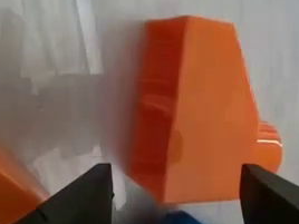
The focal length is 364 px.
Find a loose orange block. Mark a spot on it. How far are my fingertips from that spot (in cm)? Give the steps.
Where the fingertips would meet: pixel (177, 186), depth ≈ 10.9 cm
Loose orange block: pixel (190, 108), depth ≈ 13.2 cm
Forward = object depth - fingertip depth = 13.2 - 10.9 = 2.3 cm
Right of the fingertips ≈ 0.7 cm
Down from the fingertips ≈ -2.4 cm
Straight-line distance = sqrt(forward^2 + right^2 + down^2) = sqrt(2.3^2 + 0.7^2 + (-2.4)^2) = 3.4 cm
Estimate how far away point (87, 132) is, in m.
0.145
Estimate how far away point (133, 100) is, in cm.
15.1
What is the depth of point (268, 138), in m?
0.150
